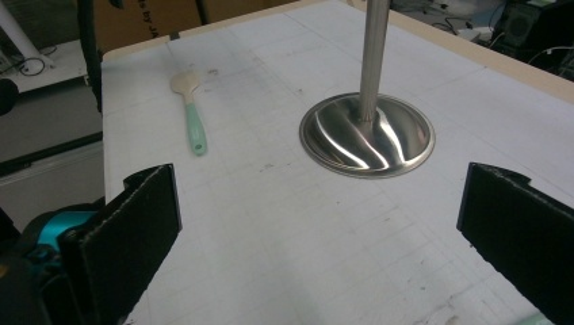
Is the point at (145,278) farther from the camera than the point at (207,99), or is it the other way around? Tell me briefly.
the point at (207,99)
Need the farther of the point at (218,95) and the point at (214,286) from the camera. Tell me briefly.
That would be the point at (218,95).
Determine whether the point at (498,225) is positioned at a distance of less than 20 centimeters from the camera. (Y/N)
Y.
How far away from the viewer does the point at (354,126) sit? Tell me briefly.
It's 33.0 centimeters away.
What distance separates the point at (475,136) from the camera? Tell me briefly.
The camera is 31.1 centimeters from the point at (475,136).
The point at (354,126) and the point at (207,99): distance? Tell me briefly.
That's roughly 20.8 centimeters.
